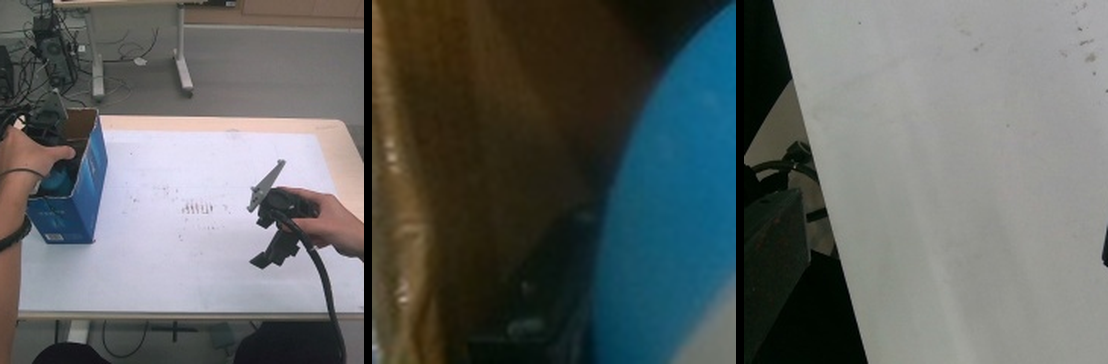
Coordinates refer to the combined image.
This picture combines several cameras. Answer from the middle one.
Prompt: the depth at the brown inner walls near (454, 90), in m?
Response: 0.102 m

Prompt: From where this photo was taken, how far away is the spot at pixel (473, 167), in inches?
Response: 4.0 in

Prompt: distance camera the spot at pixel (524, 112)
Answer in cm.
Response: 10.3 cm

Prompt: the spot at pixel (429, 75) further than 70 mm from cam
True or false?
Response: true

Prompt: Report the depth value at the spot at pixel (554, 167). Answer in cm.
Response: 11.6 cm

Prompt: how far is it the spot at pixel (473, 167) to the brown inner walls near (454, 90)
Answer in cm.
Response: 0.9 cm

